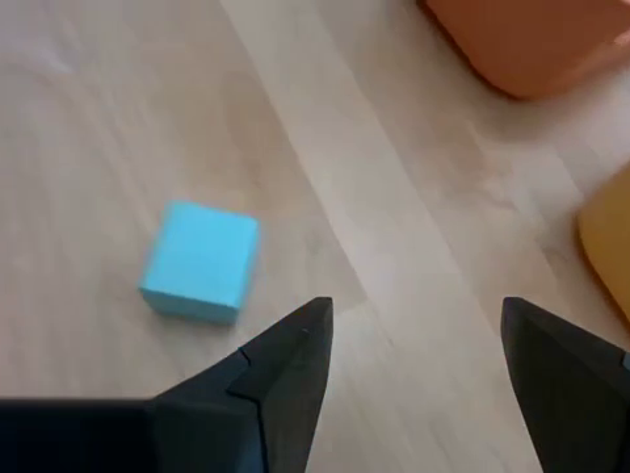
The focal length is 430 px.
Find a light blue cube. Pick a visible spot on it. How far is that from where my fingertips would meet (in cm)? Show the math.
Where the fingertips would meet: at (417, 312), depth ≈ 10.9 cm
Light blue cube: at (194, 283), depth ≈ 12.7 cm
Forward = object depth - fingertip depth = 12.7 - 10.9 = 1.8 cm
Right of the fingertips ≈ -6.5 cm
Down from the fingertips ≈ -0.5 cm
Straight-line distance = √(forward² + right² + down²) = √(1.8² + (-6.5)² + (-0.5)²) = 6.8 cm
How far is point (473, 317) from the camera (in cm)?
18.4
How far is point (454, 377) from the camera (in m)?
0.17
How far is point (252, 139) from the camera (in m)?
0.18
